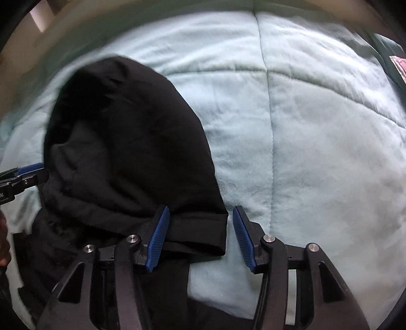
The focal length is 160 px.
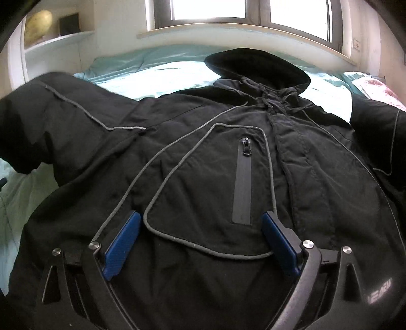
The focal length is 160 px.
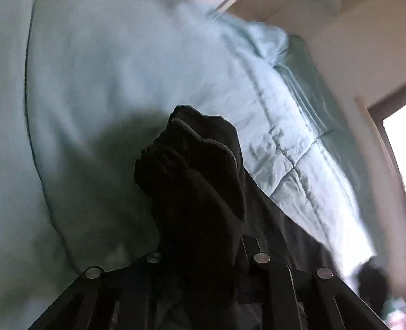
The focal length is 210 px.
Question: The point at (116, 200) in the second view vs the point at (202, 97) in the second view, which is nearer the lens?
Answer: point at (116, 200) in the second view

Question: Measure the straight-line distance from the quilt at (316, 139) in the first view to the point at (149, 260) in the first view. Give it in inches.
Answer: 6.9

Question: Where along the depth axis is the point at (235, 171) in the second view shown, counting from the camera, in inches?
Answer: 6.1

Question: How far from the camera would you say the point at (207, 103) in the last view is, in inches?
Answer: 9.1

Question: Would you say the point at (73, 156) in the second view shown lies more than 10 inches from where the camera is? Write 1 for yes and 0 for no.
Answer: 0

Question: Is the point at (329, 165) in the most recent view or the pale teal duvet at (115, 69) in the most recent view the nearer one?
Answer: pale teal duvet at (115, 69) in the most recent view

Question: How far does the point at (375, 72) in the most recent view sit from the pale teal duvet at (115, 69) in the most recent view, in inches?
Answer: 38.6

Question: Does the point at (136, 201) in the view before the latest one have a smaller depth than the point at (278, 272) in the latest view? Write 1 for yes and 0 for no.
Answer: 0

